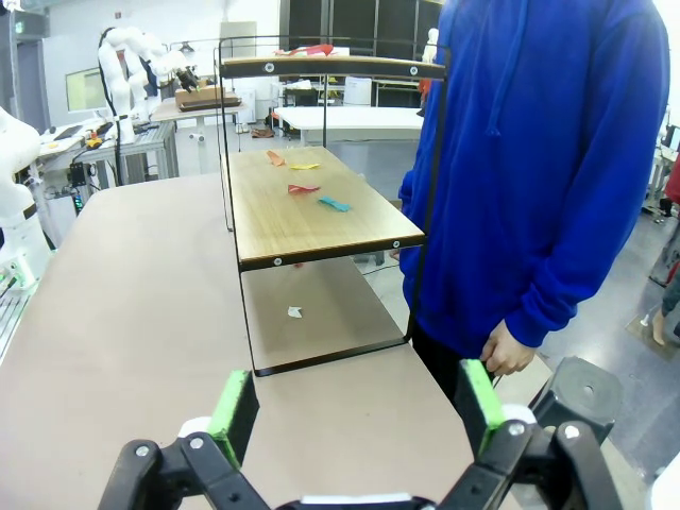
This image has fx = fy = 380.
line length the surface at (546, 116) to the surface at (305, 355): 16.2 inches.
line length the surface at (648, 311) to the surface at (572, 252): 87.7 inches.
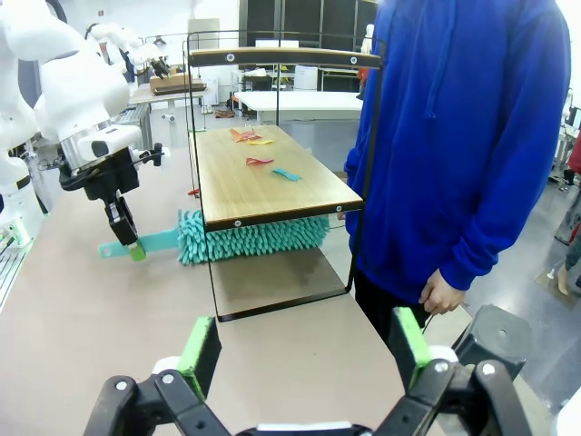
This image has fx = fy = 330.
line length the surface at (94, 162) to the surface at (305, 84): 212.7 inches.
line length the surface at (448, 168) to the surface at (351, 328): 10.7 inches.
